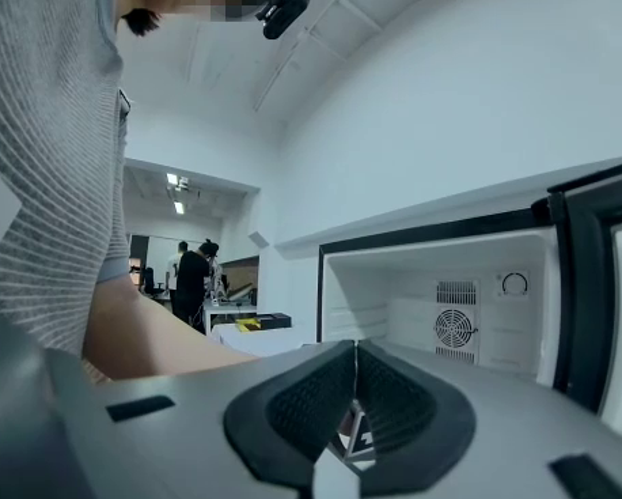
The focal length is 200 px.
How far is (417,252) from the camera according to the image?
25.6cm

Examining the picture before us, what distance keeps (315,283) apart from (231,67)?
262.8cm

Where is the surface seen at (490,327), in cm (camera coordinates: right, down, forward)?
(32.9, 15.1, 28.1)

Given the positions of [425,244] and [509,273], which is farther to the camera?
[509,273]

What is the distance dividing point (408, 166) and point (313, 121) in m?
1.401

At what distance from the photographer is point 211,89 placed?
2.201 metres

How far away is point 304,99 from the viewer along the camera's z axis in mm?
2176

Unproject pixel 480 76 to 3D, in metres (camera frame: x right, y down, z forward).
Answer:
(0.694, -0.769, 0.535)

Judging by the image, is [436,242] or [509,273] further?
[509,273]

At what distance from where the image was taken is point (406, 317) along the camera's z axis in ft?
1.493

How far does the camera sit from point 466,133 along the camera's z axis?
618mm

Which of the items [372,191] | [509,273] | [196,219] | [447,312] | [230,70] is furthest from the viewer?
[196,219]

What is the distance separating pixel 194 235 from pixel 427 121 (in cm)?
564.0

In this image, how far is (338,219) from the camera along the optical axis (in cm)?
131.0

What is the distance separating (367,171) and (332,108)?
920 mm

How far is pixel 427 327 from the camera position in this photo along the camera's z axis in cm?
40.3

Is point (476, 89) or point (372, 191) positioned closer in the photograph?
point (476, 89)

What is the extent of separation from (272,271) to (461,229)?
2.195 metres

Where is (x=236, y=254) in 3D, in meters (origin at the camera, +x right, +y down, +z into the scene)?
(-1.456, 0.108, 4.050)

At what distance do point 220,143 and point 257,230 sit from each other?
114.6 centimetres

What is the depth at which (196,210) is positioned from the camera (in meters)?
5.205

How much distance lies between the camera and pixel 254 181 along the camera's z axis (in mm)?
2423

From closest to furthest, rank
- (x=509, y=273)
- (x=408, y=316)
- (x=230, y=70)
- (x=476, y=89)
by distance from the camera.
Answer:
(x=509, y=273) < (x=408, y=316) < (x=476, y=89) < (x=230, y=70)
